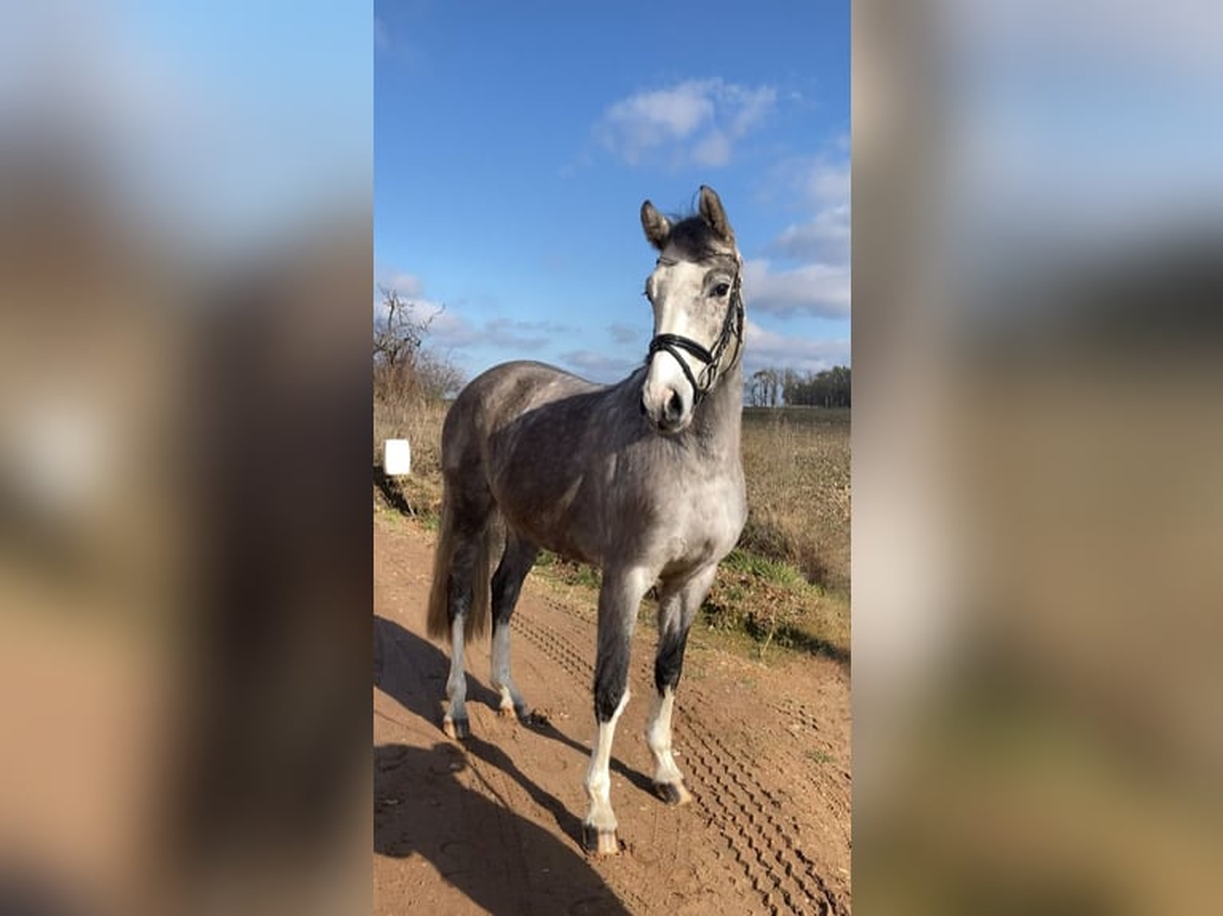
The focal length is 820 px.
The estimated depth of the grey horse located at [605, 493] from the camera is 257 cm.
